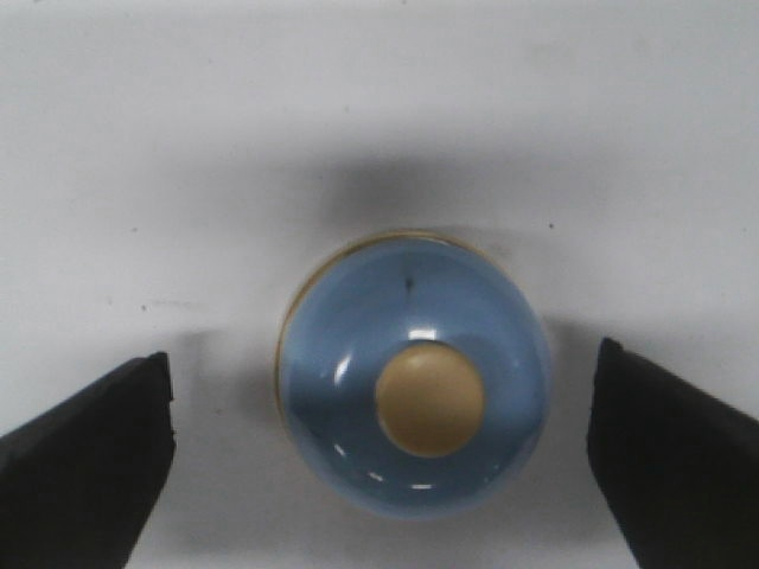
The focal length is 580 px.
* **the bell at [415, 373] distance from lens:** 10.6 centimetres
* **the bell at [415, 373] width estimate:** 5.6 centimetres
